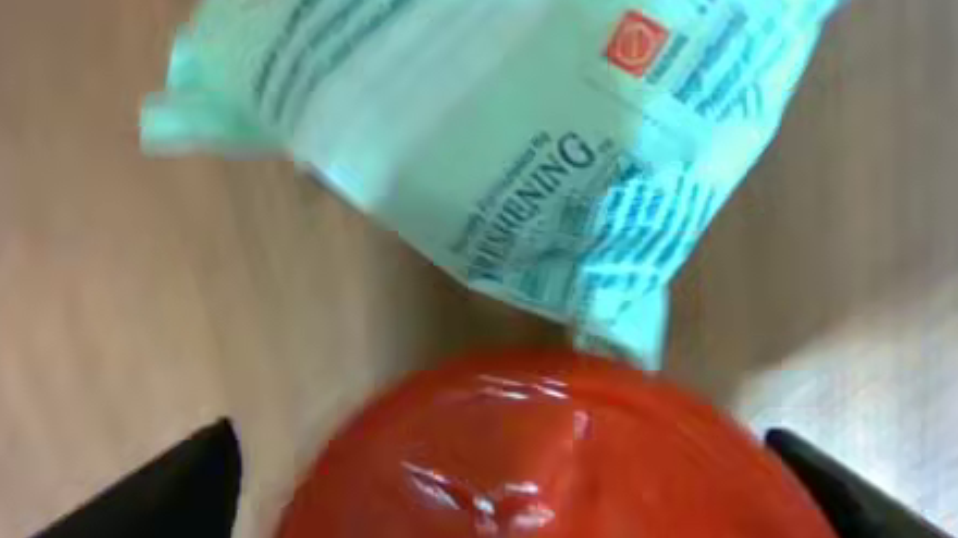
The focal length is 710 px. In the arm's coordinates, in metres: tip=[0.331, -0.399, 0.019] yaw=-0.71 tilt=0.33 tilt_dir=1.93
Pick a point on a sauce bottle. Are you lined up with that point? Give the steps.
Sauce bottle: pixel (536, 488)
Where the gripper would land: (495, 461)
Gap right in the image ≈ 0.009 m
Gap up in the image ≈ 0.006 m (as if seen from straight overhead; perspective puts the point's pixel below the landing spot)
Image right, in the arm's axes = (cos(yaw), sin(yaw)) = (cos(-0.71), sin(-0.71)) = (0.758, -0.652)
Image up, in the arm's axes = (-sin(yaw), cos(yaw)) = (0.652, 0.758)
Move = gap right · image right + gap up · image up = 0.009 · (0.758, -0.652) + 0.006 · (0.652, 0.758) = (0.011, -0.001) m
New position = tip + move = (0.331, -0.399) + (0.011, -0.001) = (0.342, -0.400) m
Distance to move = √(0.011² + (-0.001)²) = 0.011 m
Lined up (within 0.02 m)? 0.011 < 0.02, so yes
